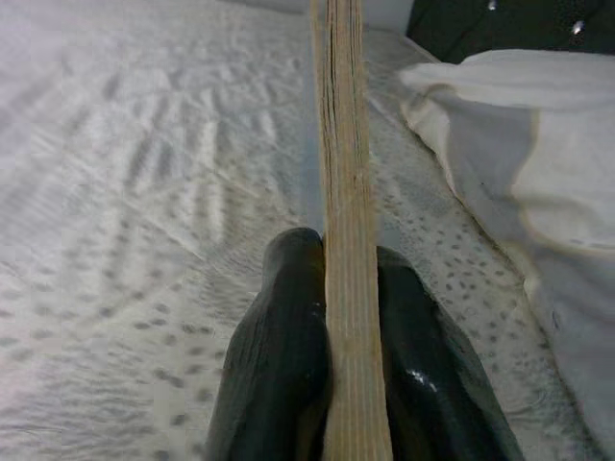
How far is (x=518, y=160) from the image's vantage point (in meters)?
0.357

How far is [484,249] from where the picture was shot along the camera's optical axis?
0.398 m

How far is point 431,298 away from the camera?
0.070 m

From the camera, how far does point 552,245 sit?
0.301 m

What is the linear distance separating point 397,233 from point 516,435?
0.196m

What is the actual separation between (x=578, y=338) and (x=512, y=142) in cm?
19.2

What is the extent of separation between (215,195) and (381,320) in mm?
319

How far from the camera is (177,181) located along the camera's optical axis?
0.369 meters

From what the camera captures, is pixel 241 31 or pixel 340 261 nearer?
pixel 340 261

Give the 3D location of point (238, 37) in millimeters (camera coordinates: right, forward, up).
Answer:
(-153, 840, 417)

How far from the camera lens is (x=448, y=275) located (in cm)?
35.2

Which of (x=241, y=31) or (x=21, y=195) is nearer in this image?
(x=21, y=195)

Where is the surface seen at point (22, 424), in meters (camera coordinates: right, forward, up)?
(-0.137, 0.187, -0.092)

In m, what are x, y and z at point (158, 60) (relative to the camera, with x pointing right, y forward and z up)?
(-0.241, 0.620, 0.271)

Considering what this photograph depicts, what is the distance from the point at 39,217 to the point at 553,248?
1.294 ft

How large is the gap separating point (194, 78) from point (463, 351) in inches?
24.37

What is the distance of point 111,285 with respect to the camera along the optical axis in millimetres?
259

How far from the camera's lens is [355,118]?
8.2 centimetres

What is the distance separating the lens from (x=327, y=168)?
0.252 ft

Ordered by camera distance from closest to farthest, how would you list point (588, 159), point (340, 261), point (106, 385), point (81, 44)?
point (340, 261)
point (106, 385)
point (588, 159)
point (81, 44)

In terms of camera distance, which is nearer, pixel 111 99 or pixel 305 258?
pixel 305 258

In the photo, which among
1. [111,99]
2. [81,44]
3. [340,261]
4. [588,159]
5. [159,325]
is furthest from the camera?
[81,44]

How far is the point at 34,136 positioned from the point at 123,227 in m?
0.171
